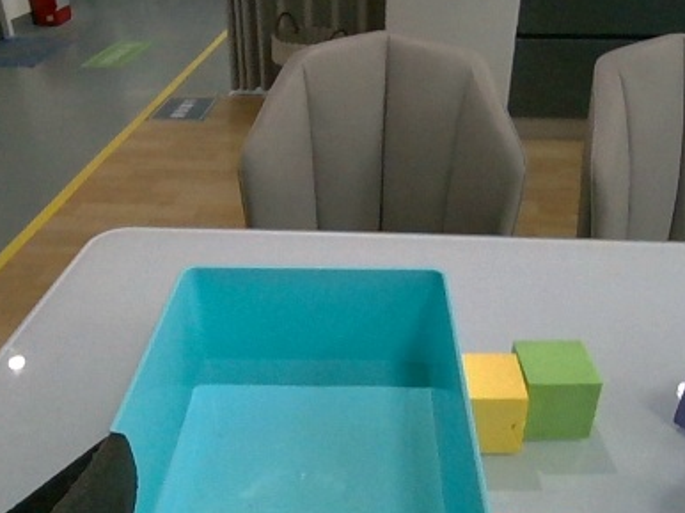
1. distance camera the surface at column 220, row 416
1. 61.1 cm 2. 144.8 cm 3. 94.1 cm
1
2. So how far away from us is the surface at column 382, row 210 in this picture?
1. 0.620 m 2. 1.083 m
2
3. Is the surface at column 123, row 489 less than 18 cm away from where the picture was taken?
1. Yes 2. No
1
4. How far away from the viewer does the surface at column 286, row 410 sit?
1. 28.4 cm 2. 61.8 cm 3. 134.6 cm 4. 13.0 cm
2
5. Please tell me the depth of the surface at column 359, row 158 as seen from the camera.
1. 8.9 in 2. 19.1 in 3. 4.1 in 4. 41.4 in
4
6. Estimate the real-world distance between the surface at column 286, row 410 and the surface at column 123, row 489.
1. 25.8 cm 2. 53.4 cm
2
